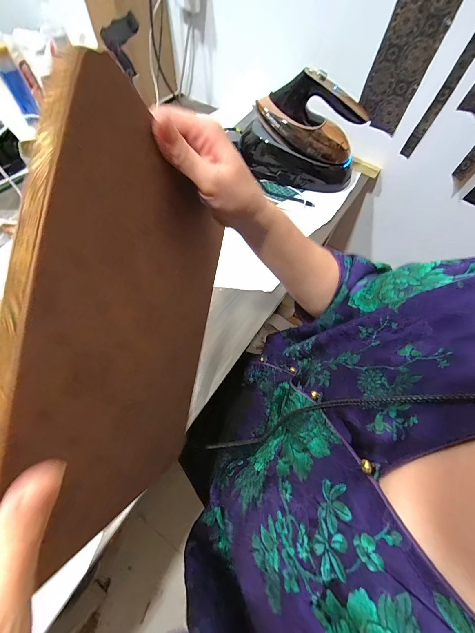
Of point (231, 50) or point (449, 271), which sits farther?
point (231, 50)

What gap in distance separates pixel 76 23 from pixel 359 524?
1545 mm

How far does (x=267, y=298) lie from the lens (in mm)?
508

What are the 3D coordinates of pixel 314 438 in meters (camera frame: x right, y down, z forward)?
(0.074, 0.118, 0.245)

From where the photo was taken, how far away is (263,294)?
0.51m

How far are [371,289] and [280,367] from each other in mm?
186

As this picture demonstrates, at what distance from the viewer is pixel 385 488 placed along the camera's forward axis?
17.1cm

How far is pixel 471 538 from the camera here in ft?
0.41

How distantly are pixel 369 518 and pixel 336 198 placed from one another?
0.75 meters

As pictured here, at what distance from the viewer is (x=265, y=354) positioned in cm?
46.6

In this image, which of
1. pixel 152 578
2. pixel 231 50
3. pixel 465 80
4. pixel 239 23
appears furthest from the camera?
pixel 152 578

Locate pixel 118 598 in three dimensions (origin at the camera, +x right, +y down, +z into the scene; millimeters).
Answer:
(-376, 893, 803)

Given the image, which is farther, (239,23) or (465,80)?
(239,23)

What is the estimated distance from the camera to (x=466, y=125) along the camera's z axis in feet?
1.98

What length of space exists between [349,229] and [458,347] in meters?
0.91

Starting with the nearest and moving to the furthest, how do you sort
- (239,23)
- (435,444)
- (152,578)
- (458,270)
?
(435,444) < (458,270) < (239,23) < (152,578)

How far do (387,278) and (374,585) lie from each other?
265 mm

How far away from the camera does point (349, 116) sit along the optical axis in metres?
0.61

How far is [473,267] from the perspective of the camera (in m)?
0.24

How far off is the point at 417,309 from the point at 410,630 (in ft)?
0.71

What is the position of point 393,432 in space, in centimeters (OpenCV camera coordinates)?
(11.5, 8.6, 18.8)

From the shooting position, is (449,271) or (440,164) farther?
(440,164)

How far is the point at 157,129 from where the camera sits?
0.615 ft
